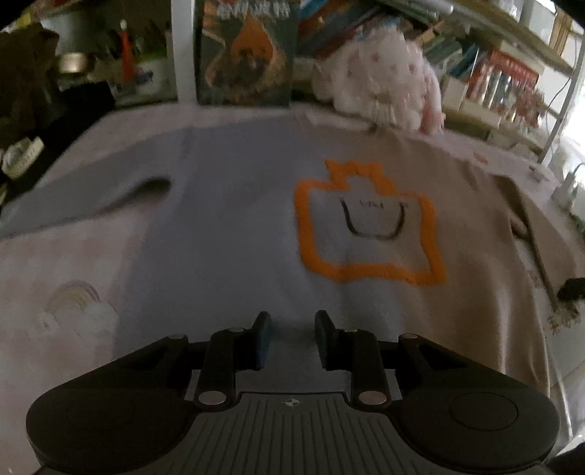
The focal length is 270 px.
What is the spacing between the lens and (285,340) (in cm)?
16.4

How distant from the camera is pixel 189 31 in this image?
33.0 cm

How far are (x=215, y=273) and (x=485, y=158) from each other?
1.756 feet

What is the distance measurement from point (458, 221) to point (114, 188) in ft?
1.27

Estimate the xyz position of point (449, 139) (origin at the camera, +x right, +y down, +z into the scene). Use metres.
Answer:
(0.308, -0.223, 0.444)

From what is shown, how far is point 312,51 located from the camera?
447 mm

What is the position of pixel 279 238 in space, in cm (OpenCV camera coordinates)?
(-1.1, -1.1, 21.7)

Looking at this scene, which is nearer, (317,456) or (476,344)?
(317,456)

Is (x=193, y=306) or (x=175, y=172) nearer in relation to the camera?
(x=193, y=306)

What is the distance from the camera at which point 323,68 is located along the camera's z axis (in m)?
0.40

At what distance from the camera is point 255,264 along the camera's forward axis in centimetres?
20.0

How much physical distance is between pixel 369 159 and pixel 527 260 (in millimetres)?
245

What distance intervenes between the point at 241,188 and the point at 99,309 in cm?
16.8

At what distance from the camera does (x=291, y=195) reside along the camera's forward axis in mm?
251

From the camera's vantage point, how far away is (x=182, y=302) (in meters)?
0.17

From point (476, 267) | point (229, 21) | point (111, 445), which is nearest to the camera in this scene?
point (111, 445)

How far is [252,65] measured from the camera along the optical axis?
1.218 ft

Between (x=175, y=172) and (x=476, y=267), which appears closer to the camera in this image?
(x=476, y=267)

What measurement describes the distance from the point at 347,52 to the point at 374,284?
0.40m

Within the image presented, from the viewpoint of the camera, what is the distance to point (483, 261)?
0.735 ft

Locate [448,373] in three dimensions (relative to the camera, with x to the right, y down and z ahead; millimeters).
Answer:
(45, 35, 64)

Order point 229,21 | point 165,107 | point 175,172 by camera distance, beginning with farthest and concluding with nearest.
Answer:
1. point 165,107
2. point 229,21
3. point 175,172

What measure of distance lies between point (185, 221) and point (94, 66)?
592 mm
